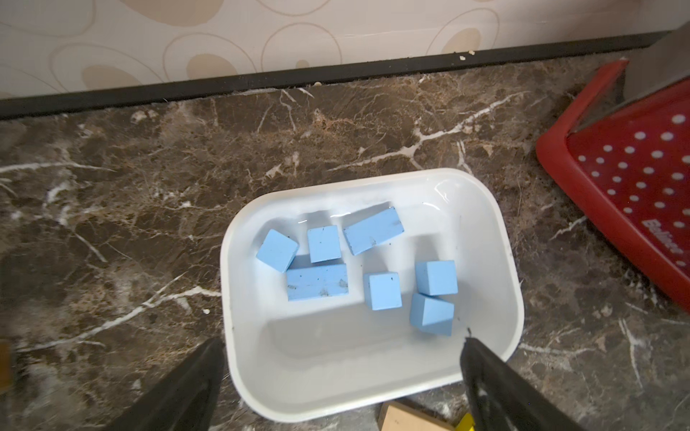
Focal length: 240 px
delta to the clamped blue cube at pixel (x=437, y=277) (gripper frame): right 92 mm, down 70 mm, forward 122 mm
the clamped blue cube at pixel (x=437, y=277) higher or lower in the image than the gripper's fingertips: higher
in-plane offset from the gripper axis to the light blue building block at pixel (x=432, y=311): right 85 mm, down 93 mm
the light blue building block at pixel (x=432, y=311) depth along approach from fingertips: 104 mm
